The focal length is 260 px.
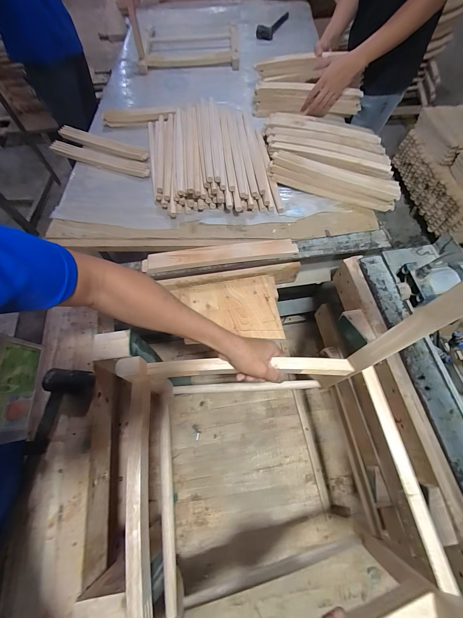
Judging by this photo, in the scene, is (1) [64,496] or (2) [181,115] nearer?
(1) [64,496]

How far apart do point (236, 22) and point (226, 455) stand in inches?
78.85

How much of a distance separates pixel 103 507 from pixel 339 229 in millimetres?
895

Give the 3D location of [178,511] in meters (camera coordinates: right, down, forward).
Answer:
(-0.162, 0.620, 0.812)

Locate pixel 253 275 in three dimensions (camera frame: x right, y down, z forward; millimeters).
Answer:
(59, -90, 708)

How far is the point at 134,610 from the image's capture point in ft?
1.145

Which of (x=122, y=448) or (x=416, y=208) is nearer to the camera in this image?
(x=122, y=448)

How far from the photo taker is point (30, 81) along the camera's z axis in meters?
1.094

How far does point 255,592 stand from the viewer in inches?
29.00

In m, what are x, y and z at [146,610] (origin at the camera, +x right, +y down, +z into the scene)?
(-0.117, 0.413, 0.363)

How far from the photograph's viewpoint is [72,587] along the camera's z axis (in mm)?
413

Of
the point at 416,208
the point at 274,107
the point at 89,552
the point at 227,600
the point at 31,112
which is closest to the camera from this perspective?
the point at 89,552

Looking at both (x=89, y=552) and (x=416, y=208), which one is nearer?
(x=89, y=552)

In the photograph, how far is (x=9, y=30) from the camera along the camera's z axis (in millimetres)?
996

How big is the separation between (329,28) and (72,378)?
139.3 cm

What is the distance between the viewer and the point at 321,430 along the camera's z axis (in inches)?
35.55

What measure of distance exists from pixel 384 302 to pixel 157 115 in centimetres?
100.6

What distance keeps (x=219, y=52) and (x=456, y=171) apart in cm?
139.3

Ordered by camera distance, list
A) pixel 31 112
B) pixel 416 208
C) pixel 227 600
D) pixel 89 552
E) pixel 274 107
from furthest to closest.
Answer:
pixel 31 112 → pixel 416 208 → pixel 274 107 → pixel 227 600 → pixel 89 552

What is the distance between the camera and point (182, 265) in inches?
26.10

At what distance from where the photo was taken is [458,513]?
1.483 ft

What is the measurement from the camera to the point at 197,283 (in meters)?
0.701

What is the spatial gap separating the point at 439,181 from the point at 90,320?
1.956m
